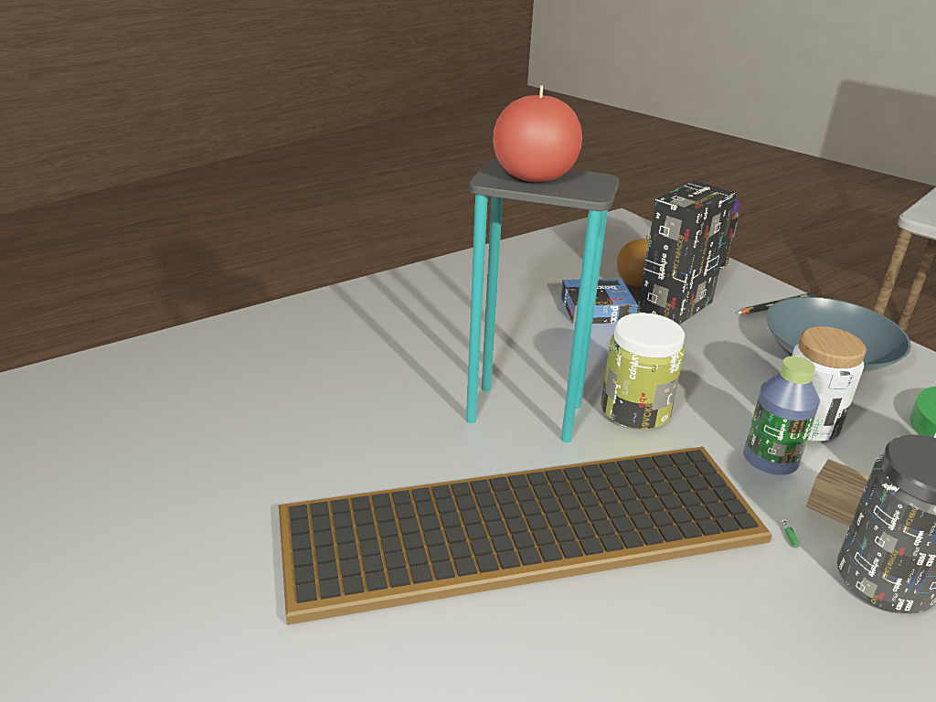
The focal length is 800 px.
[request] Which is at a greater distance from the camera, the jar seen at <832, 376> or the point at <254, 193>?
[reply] point at <254, 193>
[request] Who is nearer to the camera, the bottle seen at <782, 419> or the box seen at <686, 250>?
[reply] bottle
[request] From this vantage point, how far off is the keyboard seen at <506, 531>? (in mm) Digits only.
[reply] 710
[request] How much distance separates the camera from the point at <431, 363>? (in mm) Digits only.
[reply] 971
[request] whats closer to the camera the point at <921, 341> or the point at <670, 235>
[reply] point at <670, 235>
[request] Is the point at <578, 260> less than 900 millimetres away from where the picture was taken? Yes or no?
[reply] no
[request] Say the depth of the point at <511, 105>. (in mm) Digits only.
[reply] 712
